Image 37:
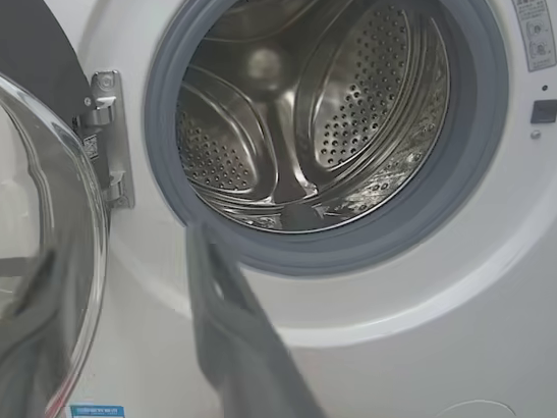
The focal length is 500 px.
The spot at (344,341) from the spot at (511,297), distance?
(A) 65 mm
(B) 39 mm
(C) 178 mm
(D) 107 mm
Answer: C
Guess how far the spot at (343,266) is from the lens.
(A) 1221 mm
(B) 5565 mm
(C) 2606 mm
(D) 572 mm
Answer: D
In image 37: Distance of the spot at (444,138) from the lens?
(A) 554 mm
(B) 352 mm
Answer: A
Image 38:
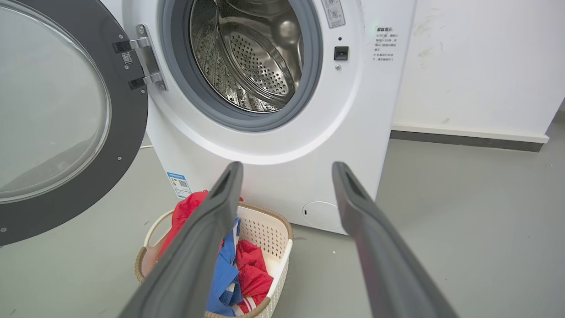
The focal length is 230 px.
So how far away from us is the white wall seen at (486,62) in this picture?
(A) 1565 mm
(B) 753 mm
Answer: B
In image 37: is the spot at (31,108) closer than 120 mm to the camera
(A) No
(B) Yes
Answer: A
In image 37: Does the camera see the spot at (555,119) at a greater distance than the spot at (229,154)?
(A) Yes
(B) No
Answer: B
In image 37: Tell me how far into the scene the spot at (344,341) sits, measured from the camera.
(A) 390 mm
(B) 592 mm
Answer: B
